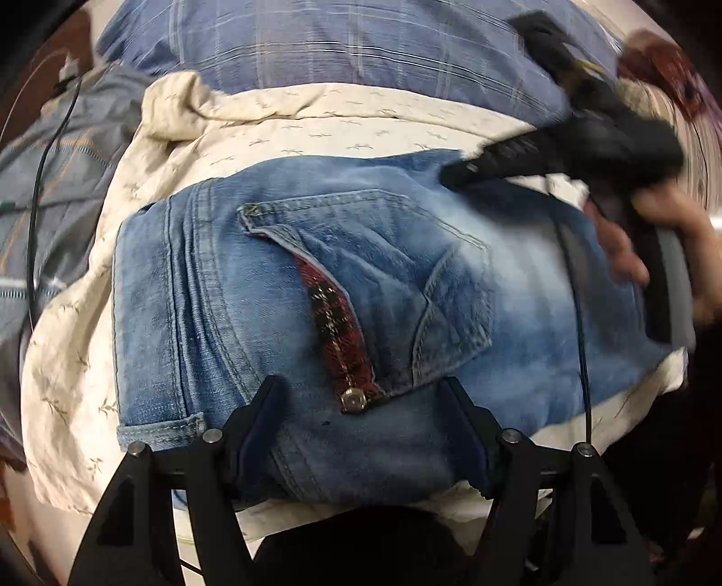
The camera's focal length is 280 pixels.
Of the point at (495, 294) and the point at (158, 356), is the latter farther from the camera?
No.
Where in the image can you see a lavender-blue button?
This photo doesn't show any lavender-blue button.
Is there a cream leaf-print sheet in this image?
Yes.
